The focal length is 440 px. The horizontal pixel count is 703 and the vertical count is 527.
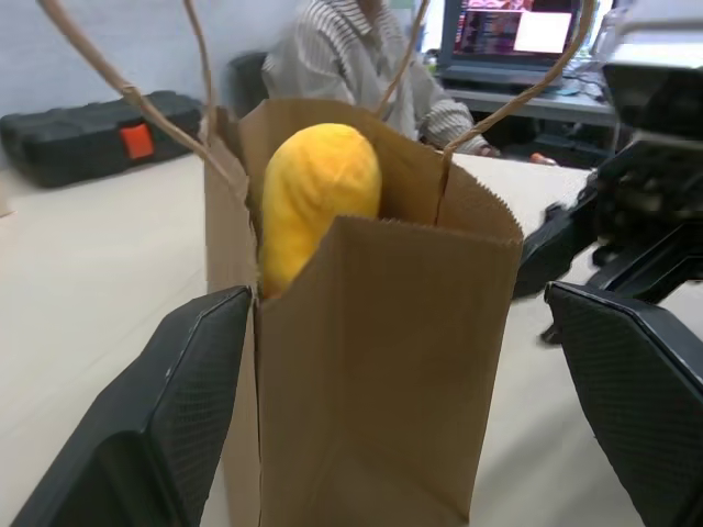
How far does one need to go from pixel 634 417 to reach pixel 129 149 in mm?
672

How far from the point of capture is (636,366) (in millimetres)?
71

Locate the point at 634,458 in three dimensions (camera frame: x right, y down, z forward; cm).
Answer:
(4.7, 3.2, 7.1)

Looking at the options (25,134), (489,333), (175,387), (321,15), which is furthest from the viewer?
(321,15)

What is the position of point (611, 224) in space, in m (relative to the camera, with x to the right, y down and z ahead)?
(0.106, -0.017, 0.176)

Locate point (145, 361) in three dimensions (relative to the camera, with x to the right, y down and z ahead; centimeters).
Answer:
(-3.1, 1.4, 6.6)

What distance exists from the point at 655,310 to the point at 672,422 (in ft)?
0.065

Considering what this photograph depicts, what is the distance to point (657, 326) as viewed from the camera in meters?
0.071

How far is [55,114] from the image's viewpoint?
622 mm

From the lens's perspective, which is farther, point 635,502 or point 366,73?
point 366,73

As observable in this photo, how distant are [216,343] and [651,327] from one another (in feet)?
0.241

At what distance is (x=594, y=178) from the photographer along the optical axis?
17.9cm

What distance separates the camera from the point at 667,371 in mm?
64

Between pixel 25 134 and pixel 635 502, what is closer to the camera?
pixel 635 502

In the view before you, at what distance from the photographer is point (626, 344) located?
73 millimetres

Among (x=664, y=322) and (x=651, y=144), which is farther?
(x=651, y=144)

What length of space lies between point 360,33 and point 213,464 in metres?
1.072

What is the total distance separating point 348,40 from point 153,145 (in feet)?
1.823

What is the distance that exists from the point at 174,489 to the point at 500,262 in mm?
89

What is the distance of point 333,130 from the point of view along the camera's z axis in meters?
0.174

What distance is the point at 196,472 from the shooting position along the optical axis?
67 millimetres

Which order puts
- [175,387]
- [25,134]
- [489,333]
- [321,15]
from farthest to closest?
[321,15]
[25,134]
[489,333]
[175,387]

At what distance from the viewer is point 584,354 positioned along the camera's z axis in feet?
0.283
